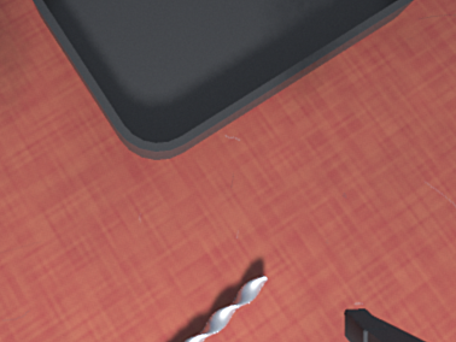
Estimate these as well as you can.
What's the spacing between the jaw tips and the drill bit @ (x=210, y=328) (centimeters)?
about 7.3 cm
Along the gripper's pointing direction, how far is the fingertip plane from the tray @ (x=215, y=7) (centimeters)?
about 10.7 cm
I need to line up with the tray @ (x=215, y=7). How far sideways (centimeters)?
2.4 cm to the right
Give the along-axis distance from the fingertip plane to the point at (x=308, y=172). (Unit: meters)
about 0.090 m
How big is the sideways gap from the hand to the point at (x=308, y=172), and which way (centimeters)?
6.7 cm to the right
